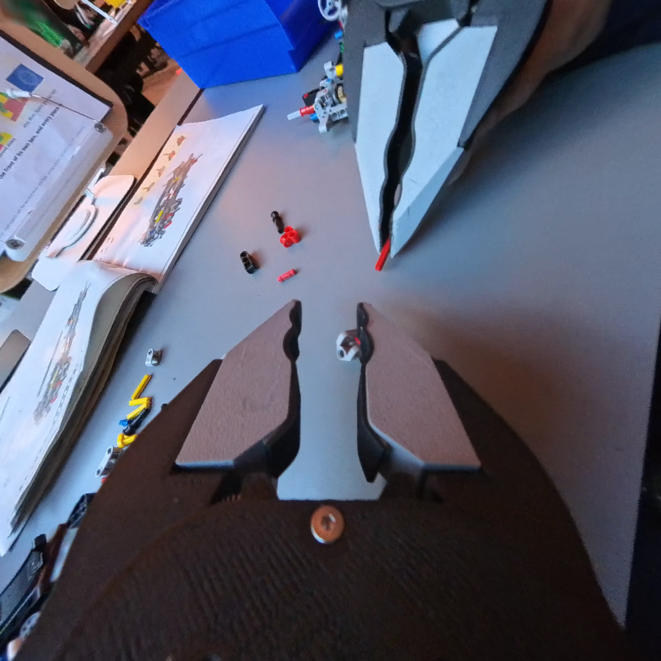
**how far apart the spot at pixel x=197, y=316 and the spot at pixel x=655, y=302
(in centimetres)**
29.0 centimetres

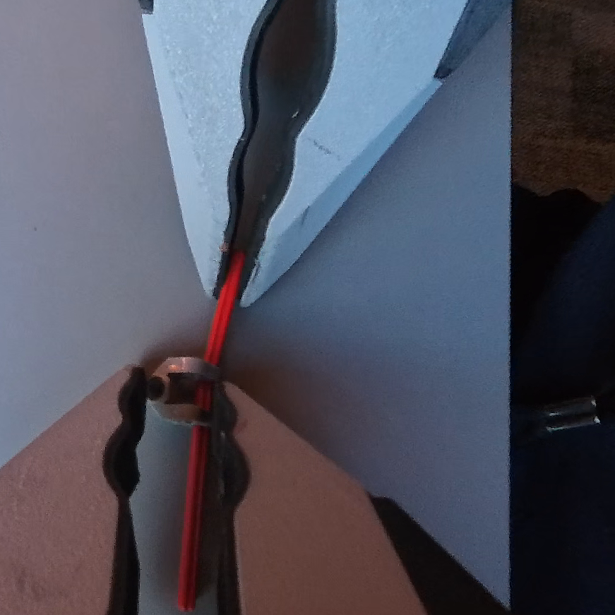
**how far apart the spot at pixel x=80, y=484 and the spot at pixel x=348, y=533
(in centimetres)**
4.4 centimetres

